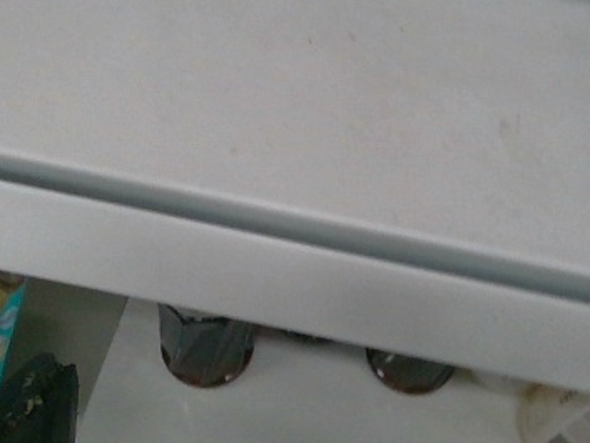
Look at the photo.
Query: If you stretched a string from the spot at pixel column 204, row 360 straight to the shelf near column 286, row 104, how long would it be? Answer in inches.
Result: roughly 10.5 inches
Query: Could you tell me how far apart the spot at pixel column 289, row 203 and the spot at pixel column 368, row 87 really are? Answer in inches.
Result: Straight line: 2.4 inches.
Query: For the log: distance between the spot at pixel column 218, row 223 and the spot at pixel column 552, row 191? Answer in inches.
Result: I get 4.0 inches.
